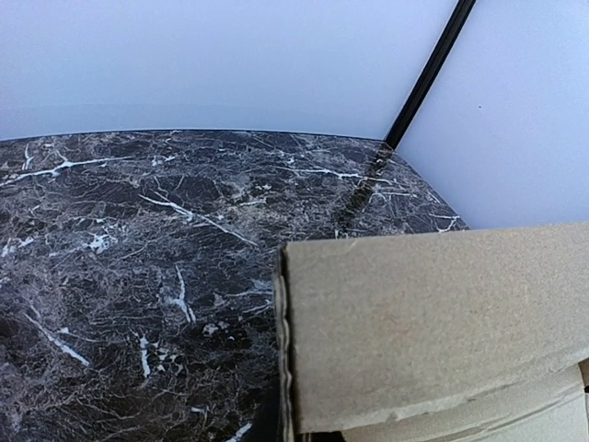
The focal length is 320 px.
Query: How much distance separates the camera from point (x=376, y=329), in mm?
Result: 63 mm
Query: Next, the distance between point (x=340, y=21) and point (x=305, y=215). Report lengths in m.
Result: 0.401 m
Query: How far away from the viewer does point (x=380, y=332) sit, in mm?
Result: 62 mm
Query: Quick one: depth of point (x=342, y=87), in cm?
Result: 66.4 cm
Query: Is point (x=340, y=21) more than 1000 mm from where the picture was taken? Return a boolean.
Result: False
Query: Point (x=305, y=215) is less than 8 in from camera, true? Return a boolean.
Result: False
